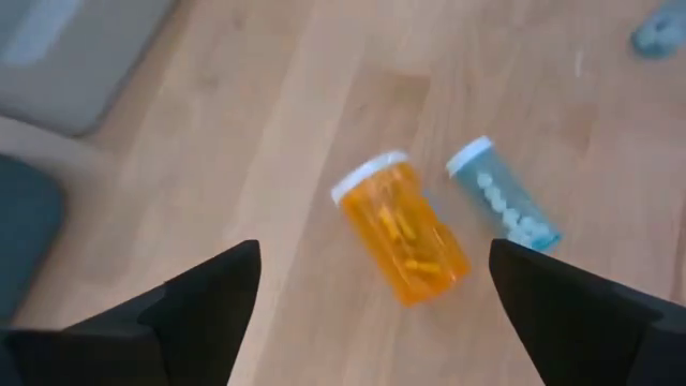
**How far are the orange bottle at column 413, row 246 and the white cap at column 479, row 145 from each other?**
6.3 cm

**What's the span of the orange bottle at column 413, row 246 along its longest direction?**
6.7 cm

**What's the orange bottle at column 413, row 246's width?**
3.5 cm

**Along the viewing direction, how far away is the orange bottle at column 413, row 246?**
15.6 cm

